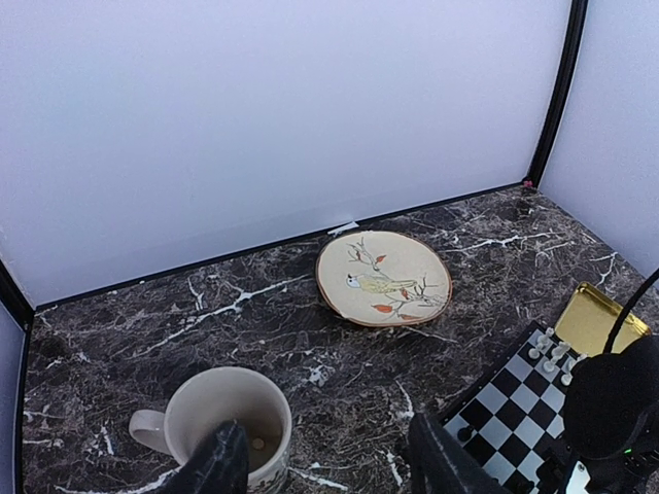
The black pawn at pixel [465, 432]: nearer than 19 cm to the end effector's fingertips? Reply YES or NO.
NO
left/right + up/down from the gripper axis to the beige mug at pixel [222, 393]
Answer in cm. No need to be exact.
left 8, down 13
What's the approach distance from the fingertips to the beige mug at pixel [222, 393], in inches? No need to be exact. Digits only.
5
